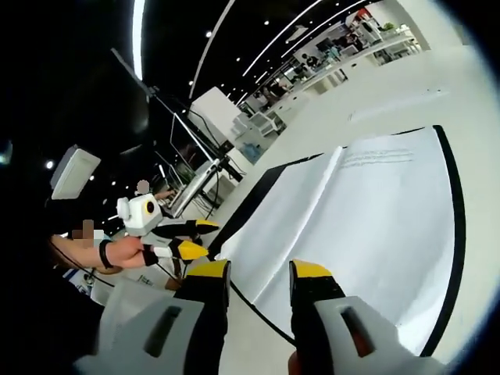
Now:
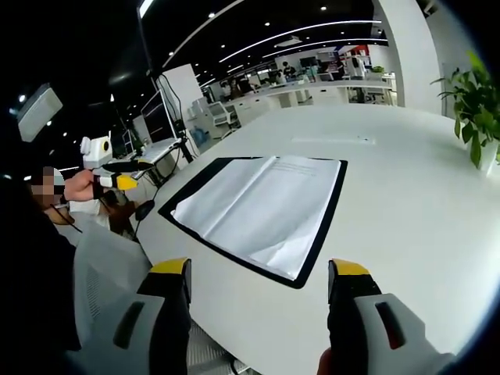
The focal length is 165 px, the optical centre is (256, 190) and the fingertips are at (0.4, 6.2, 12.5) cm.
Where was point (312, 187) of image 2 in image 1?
[417, 177]
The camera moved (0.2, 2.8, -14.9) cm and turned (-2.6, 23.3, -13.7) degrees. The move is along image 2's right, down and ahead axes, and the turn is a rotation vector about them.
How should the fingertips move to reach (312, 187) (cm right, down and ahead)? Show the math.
Same point in image 1: (417, 177)
Lens distortion: too large to triangulate
Depth ≈ 31.8 cm
Right of the camera ≈ 11.1 cm
Down from the camera ≈ -0.6 cm
From the fingertips = (right, down, depth) - fingertips = (11.1, -0.6, 31.8) - (0.4, 6.2, 12.5) = (10.7, -6.8, 19.3) cm
Between the fingers? no
